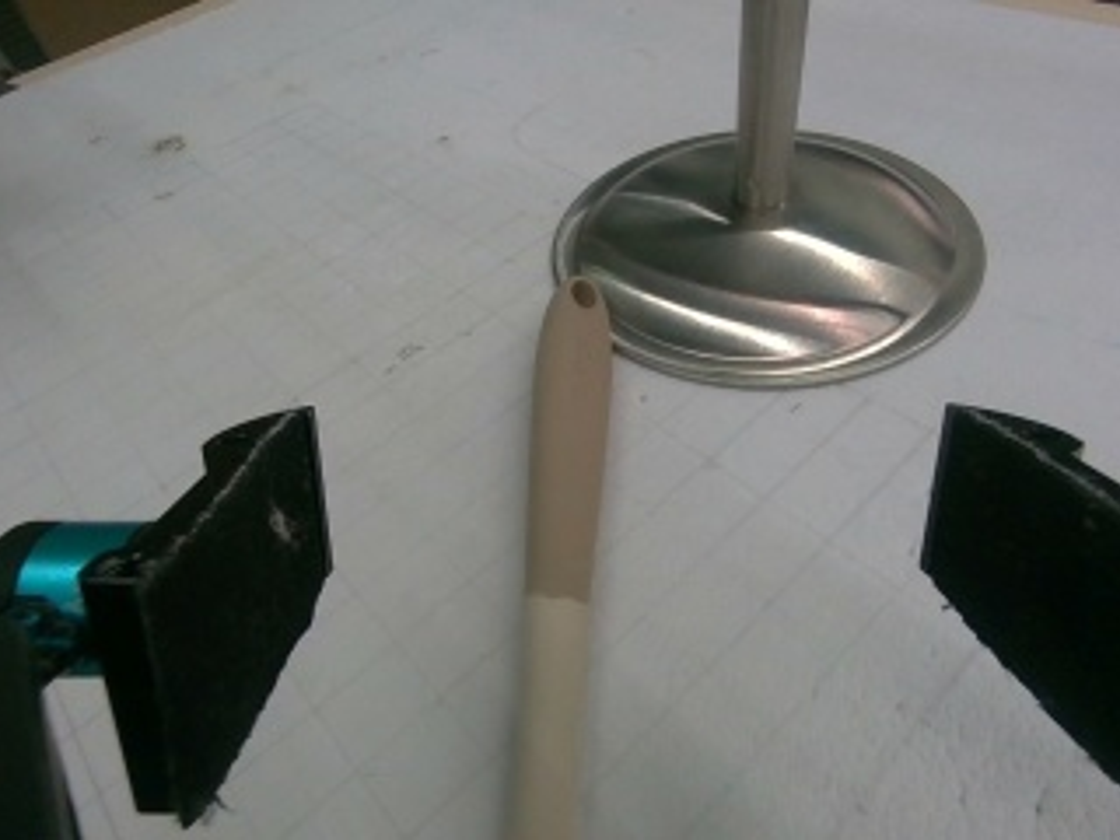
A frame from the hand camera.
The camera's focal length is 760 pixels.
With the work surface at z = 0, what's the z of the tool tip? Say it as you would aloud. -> eight centimetres
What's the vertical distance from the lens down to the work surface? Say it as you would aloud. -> seventeen centimetres
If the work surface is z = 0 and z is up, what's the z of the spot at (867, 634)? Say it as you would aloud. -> zero centimetres
